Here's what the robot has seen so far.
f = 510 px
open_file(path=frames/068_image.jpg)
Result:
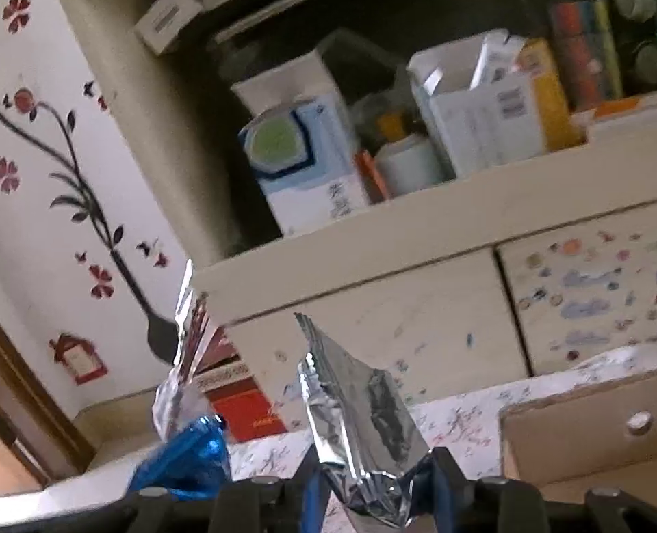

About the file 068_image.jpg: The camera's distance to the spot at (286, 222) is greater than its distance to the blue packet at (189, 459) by 0.237 meters.
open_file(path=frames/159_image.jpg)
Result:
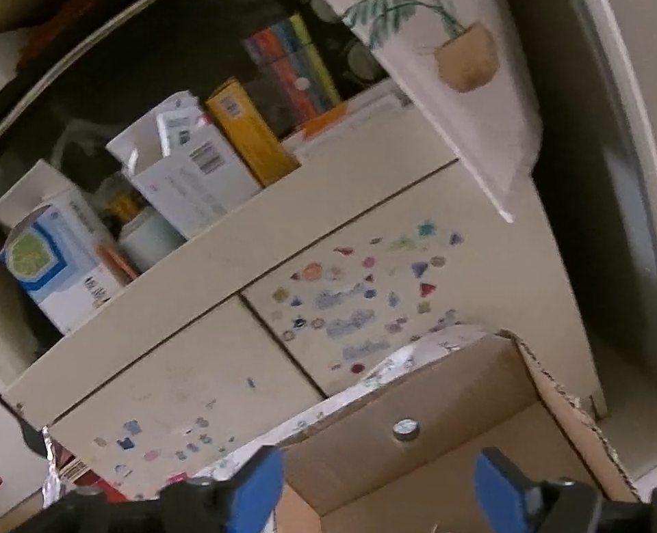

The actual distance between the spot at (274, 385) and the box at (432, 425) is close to 0.183 meters.
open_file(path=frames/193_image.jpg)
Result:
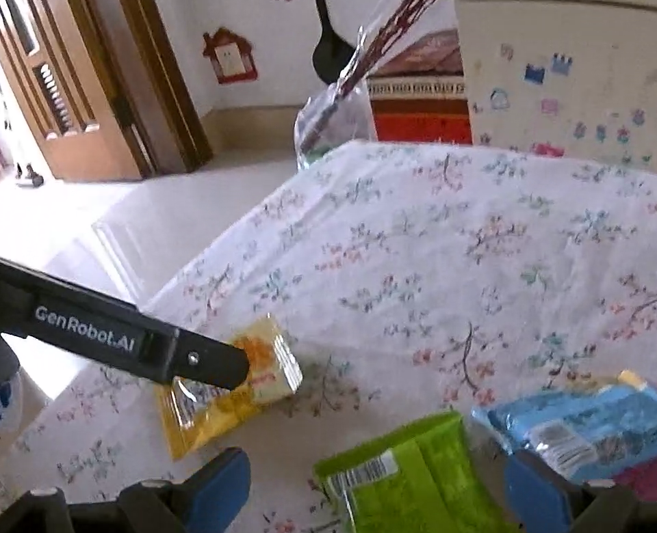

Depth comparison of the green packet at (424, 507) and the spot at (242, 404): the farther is the spot at (242, 404).
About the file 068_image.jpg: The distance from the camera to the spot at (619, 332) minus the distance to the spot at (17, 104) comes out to -0.565 meters.
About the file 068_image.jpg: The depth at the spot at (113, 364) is 1.246 meters.
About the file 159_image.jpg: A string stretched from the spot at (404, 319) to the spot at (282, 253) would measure 0.127 meters.
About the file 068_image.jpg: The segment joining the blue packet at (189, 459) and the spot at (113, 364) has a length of 1.157 meters.
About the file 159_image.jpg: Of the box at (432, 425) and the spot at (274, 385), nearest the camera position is the box at (432, 425).
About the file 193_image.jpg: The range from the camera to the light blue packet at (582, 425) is 0.177 meters.
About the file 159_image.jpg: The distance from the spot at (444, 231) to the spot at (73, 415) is 0.401 meters.
